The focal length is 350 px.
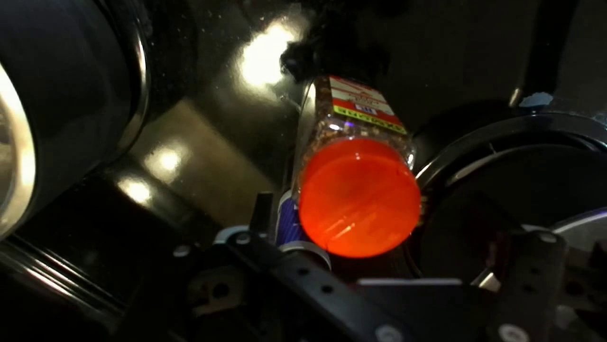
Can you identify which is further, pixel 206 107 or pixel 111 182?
pixel 111 182

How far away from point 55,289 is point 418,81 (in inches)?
16.39

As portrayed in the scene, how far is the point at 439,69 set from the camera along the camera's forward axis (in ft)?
0.92

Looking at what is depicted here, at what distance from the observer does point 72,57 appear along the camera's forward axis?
0.19m

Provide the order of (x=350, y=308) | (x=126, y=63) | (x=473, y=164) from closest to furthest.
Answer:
(x=350, y=308) → (x=126, y=63) → (x=473, y=164)

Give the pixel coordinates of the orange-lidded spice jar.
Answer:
(357, 175)

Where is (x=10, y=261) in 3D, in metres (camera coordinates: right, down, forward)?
(-0.299, 0.091, 0.353)

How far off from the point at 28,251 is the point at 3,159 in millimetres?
240

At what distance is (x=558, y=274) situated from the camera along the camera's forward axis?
3.59 inches

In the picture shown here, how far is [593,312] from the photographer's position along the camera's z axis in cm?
11.3

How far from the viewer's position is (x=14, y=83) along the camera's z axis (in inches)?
6.01

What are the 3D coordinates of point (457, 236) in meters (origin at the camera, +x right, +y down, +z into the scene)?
(0.133, 0.057, 0.305)

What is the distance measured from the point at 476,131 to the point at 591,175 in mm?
86

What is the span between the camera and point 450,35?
10.54 inches

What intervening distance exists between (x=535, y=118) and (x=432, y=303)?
25.8cm

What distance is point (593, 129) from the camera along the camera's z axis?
0.928ft

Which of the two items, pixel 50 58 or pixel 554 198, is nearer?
pixel 50 58

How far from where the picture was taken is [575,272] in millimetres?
111
